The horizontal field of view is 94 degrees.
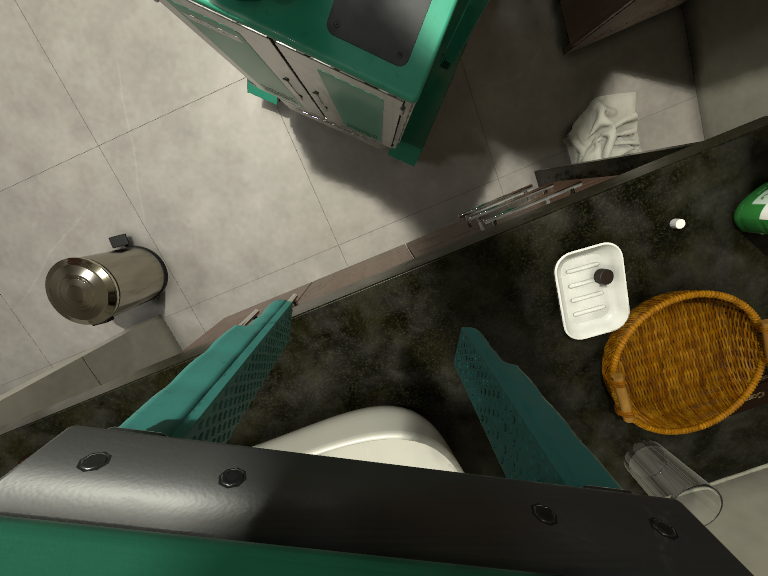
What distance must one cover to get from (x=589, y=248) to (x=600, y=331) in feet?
0.388

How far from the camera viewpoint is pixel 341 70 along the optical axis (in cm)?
44.9

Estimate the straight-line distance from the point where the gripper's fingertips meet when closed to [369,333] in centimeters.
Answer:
29.6

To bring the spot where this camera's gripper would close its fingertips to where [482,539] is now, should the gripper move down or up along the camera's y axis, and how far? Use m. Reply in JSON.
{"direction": "down", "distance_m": 0.016}

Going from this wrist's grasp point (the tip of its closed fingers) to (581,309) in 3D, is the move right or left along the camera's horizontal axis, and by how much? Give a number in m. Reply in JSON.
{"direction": "right", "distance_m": 0.278}

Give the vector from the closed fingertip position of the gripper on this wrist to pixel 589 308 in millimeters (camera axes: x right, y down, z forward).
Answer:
(288, 2, 283)

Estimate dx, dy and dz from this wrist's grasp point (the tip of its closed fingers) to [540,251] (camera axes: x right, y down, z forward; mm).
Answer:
(214, -75, 269)

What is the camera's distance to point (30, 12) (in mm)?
1076

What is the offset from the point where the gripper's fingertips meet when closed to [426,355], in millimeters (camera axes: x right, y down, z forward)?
(66, 70, 303)

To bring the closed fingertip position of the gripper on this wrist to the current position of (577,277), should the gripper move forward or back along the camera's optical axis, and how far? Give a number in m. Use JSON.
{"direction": "forward", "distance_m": 0.273}

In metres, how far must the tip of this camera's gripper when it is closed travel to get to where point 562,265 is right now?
0.367

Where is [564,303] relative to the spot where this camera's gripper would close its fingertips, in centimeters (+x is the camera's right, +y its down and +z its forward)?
(25.2, -0.5, 28.1)

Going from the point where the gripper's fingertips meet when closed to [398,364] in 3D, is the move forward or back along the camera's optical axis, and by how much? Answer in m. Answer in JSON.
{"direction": "forward", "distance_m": 0.306}

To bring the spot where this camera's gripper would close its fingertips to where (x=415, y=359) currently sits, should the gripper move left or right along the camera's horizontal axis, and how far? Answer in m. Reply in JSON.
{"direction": "right", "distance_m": 0.050}

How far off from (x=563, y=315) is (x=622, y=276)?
0.089 metres

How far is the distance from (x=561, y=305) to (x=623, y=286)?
84 mm

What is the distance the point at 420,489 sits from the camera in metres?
0.069

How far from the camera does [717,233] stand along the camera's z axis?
475mm

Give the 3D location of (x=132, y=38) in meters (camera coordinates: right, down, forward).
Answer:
(-0.777, -0.771, 1.098)

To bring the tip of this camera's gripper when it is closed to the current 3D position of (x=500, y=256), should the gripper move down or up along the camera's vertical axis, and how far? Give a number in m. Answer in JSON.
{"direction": "up", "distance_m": 0.069}
